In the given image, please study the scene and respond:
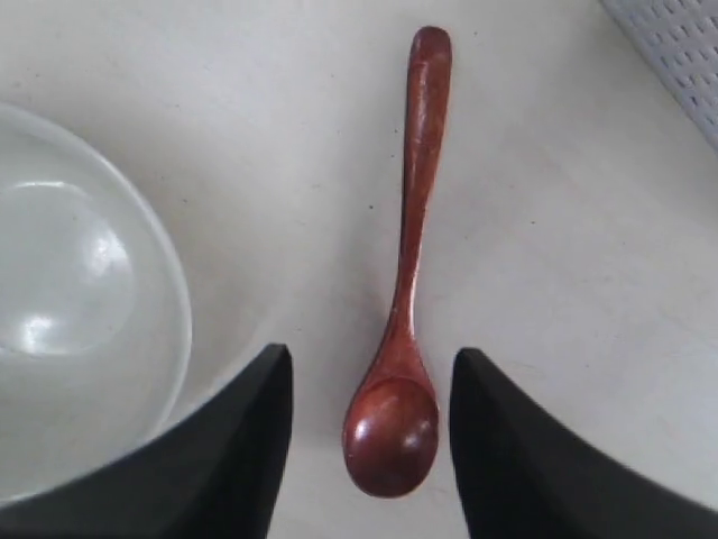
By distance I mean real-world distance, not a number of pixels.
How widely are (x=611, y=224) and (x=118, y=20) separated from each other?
0.200m

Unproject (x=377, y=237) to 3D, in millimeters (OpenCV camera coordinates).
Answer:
(8, -4, 218)

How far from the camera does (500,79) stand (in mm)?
207

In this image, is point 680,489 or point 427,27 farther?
point 680,489

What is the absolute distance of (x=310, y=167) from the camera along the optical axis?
0.210 m

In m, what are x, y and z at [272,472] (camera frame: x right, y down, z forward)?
(-0.015, 0.040, 0.100)

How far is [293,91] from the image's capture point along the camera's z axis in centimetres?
20.3

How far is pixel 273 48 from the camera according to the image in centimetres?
20.0

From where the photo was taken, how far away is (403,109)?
0.207 meters

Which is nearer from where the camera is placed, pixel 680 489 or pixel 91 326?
pixel 91 326

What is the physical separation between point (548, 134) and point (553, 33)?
3.6cm

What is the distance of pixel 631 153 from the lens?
0.713 feet

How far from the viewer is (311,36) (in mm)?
200

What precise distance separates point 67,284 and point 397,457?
0.140 metres

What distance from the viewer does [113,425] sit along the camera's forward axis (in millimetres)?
223

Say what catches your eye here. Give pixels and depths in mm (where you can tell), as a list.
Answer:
- reddish-brown wooden spoon [410, 224]: 214 mm
- white basket [673, 44]
- white bowl [67, 302]: 212 mm

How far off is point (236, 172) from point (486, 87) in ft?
0.325
